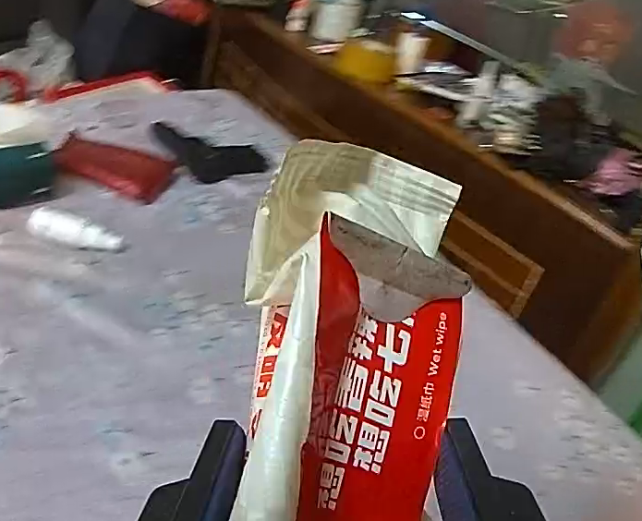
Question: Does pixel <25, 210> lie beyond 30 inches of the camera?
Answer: nope

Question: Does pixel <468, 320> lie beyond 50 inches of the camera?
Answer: nope

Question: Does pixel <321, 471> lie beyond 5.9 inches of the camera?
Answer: nope

